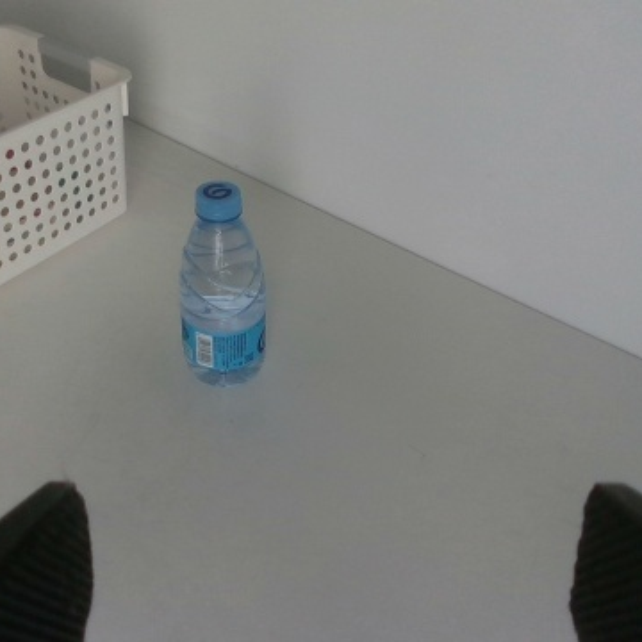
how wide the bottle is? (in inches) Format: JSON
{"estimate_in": 2.4}
